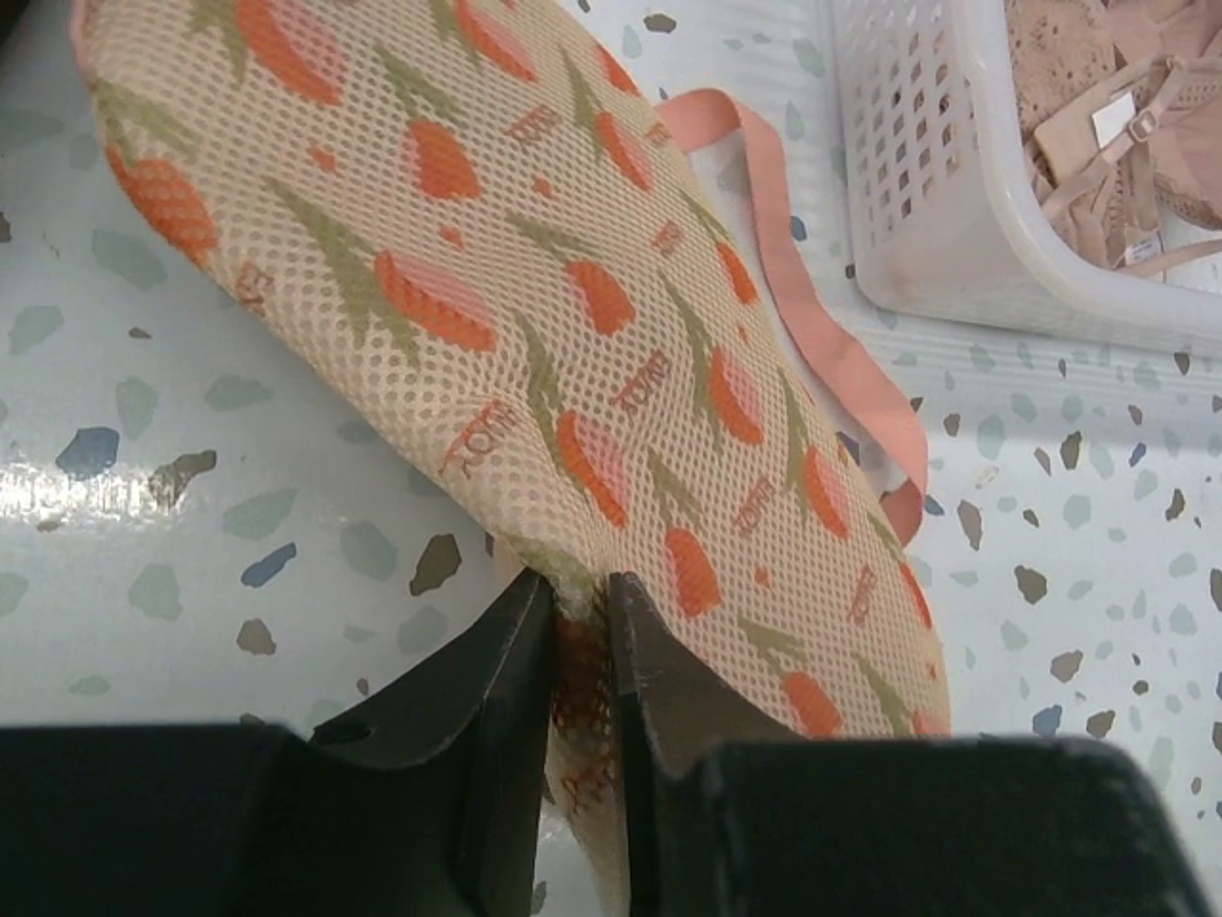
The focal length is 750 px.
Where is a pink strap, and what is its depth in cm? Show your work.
Position in the image: (701, 115)
Edge pixels: (700, 91), (925, 490)
Span in the image = sqrt((925 - 700)^2 + (490 - 91)^2) = 458 px
True span ≈ 17.8 cm
Depth = focal length * true span / span in the image = 750 * 17.8 / 458 = 29.1 cm
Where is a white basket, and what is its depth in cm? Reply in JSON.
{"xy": [957, 243], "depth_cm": 22.6}
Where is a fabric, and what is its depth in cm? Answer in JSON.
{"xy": [447, 199], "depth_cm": 17.0}
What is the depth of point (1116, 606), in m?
0.332
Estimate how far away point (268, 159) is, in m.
0.147
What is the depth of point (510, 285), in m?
0.170
